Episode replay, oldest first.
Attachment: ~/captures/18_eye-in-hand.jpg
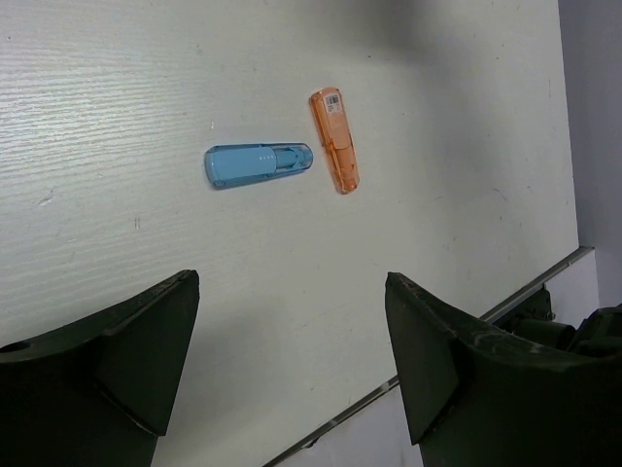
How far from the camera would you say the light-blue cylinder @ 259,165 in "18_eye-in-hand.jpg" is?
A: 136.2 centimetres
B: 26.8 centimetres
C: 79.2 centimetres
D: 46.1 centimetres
B: 26.8 centimetres
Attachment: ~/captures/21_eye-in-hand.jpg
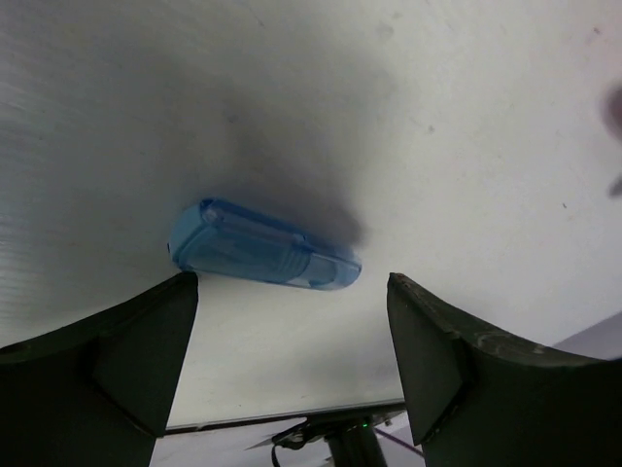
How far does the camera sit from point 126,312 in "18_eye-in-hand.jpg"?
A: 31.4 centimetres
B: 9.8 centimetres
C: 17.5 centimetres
B: 9.8 centimetres
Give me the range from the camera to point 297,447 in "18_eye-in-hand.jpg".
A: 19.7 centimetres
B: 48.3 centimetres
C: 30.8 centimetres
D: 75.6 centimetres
C: 30.8 centimetres
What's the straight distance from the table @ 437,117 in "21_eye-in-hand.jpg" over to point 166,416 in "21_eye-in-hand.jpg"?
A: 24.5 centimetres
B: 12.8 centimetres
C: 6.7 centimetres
B: 12.8 centimetres
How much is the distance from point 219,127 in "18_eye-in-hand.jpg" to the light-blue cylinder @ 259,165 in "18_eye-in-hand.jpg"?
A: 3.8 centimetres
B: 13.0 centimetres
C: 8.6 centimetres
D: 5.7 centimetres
A: 3.8 centimetres
